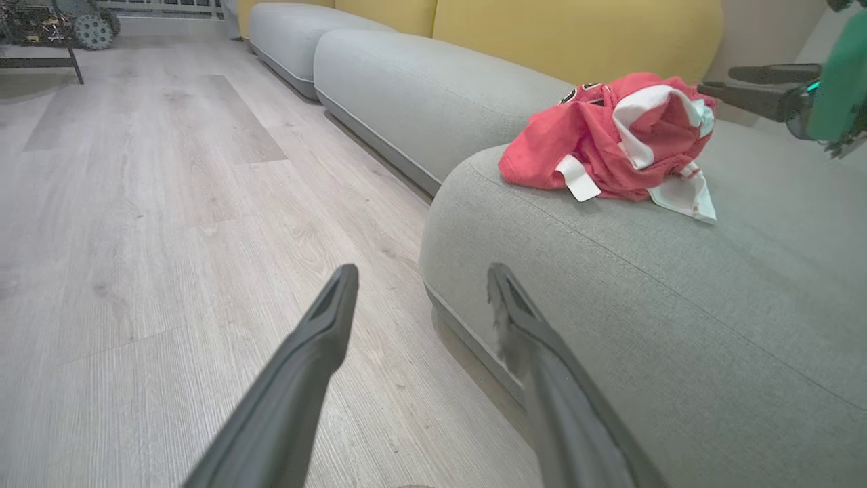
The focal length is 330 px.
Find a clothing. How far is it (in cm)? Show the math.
Position in the image: (609, 136)
Endpoints: (606, 197), (626, 75)
Size in pixels = sqrt((626 - 606)**2 + (197 - 75)**2) = 124 px
True size ~ 14.9 cm
Depth = focal length * true size / size in pixels = 330 * 14.9 / 124 = 39.7 cm
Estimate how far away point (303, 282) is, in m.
0.706
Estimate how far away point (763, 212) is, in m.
0.409
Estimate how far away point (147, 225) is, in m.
0.777
